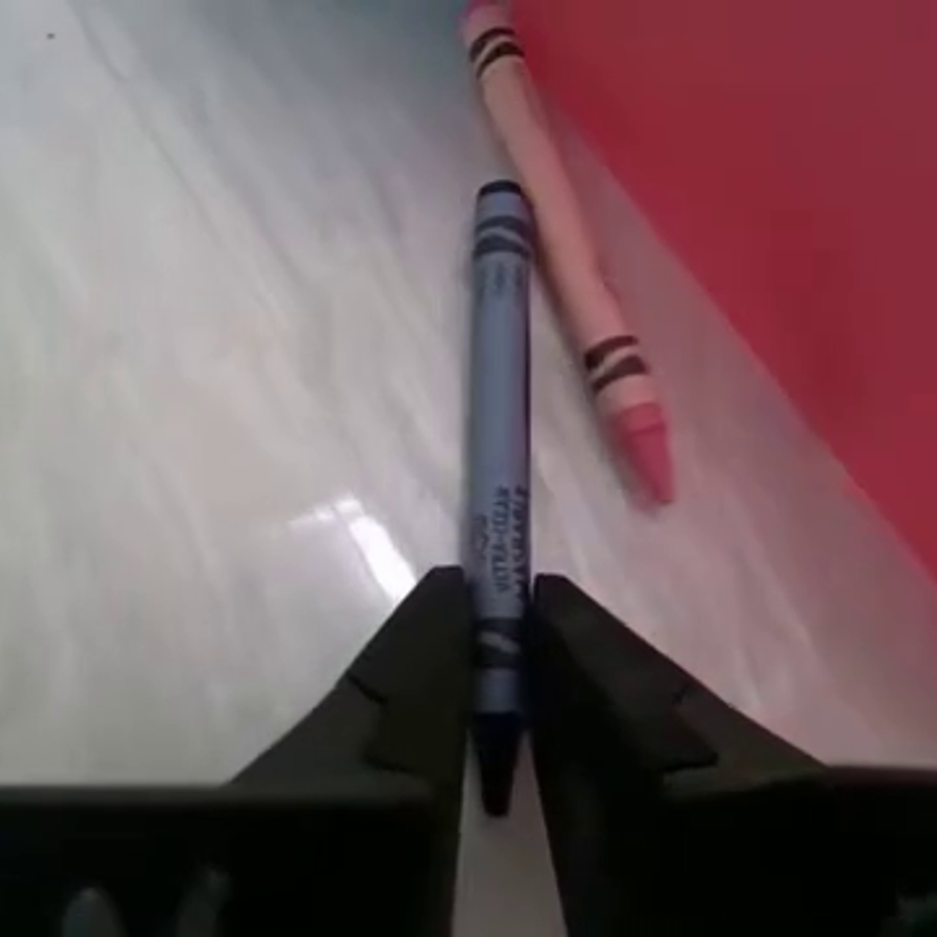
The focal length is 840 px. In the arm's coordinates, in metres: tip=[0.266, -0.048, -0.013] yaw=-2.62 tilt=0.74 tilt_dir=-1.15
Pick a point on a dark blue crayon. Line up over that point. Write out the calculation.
Dark blue crayon: pixel (493, 391)
Going straight down, the gripper lands at: (484, 614)
Gap right in the image: about -0.001 m
Gap up in the image: about 0.025 m
Image right, in the arm's axes = (cos(yaw), sin(yaw)) = (cos(-2.62), sin(-2.62)) = (-0.867, -0.498)
Image up, in the arm's axes = (-sin(yaw), cos(yaw)) = (0.498, -0.867)
Move = gap right * image right + gap up * image up = -0.001 * (-0.867, -0.498) + 0.025 * (0.498, -0.867) = (0.013, -0.021) m
New position = tip + move = (0.266, -0.048) + (0.013, -0.021) = (0.279, -0.069) m
Length of the move = sqrt(0.013^2 + (-0.021)^2) = 0.025 m
Lined up already (within 0.02 m)? 0.025 >= 0.02, so no
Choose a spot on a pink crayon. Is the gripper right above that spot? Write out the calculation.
Pink crayon: pixel (566, 287)
Going straight down, the gripper lands at: (484, 614)
Gap right in the image: about 0.010 m
Gap up in the image: about 0.041 m
Image right, in the arm's axes = (cos(yaw), sin(yaw)) = (cos(-2.62), sin(-2.62)) = (-0.867, -0.498)
Image up, in the arm's axes = (-sin(yaw), cos(yaw)) = (0.498, -0.867)
Move = gap right * image right + gap up * image up = 0.010 * (-0.867, -0.498) + 0.041 * (0.498, -0.867) = (0.012, -0.041) m
New position = tip + move = (0.266, -0.048) + (0.012, -0.041) = (0.278, -0.089) m
Length of the move = sqrt(0.012^2 + (-0.041)^2) = 0.043 m
Lined up (within 0.02 m)? 0.043 >= 0.02, so no
